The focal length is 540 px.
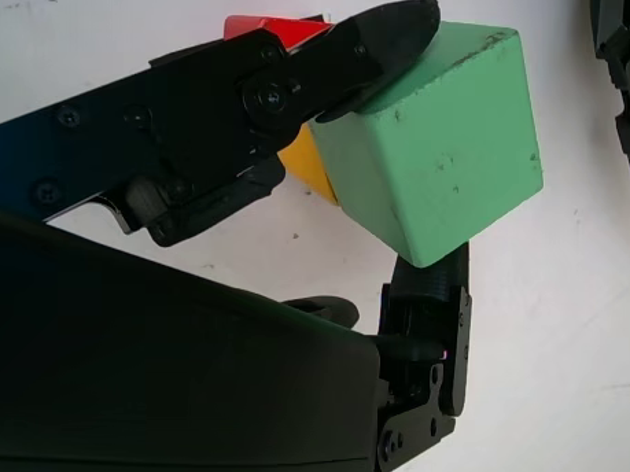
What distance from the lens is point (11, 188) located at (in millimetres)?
71

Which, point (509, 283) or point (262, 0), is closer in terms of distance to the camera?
point (262, 0)

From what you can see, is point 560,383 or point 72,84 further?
point 560,383

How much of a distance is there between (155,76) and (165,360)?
0.141 feet

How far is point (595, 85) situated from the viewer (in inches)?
13.31

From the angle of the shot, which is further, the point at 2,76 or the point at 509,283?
the point at 509,283

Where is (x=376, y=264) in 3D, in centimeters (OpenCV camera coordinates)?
(3.7, 1.7, 32.6)

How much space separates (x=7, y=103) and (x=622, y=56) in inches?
10.29

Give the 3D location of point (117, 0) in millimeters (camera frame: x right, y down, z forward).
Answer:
(-82, -97, 220)

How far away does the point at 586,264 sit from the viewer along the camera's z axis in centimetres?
40.7

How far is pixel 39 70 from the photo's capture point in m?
0.22

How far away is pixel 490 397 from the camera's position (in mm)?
418

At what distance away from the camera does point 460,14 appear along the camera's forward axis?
0.926 feet

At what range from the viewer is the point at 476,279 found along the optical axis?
0.37 meters

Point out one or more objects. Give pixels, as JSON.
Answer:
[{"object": "green block", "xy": [438, 144]}]

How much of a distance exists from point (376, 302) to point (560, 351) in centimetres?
19.6

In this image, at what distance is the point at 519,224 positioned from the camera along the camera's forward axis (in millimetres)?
363

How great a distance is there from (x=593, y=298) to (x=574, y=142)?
146 mm
